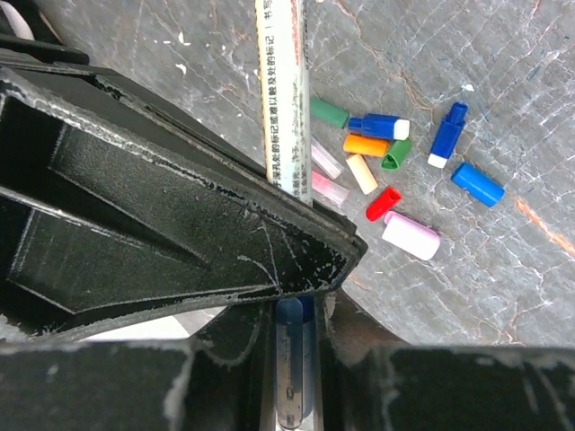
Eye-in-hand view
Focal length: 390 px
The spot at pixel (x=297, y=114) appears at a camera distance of 0.098 m.
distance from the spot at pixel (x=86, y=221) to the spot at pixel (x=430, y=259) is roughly 0.272 m
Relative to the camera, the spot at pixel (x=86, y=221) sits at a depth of 0.088 m.
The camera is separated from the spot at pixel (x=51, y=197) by 0.087 m.
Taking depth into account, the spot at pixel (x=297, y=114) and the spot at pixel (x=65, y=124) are 0.054 m apart.
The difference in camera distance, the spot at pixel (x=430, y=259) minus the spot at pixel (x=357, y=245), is 0.213 m.
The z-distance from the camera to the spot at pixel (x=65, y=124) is 0.089 m.
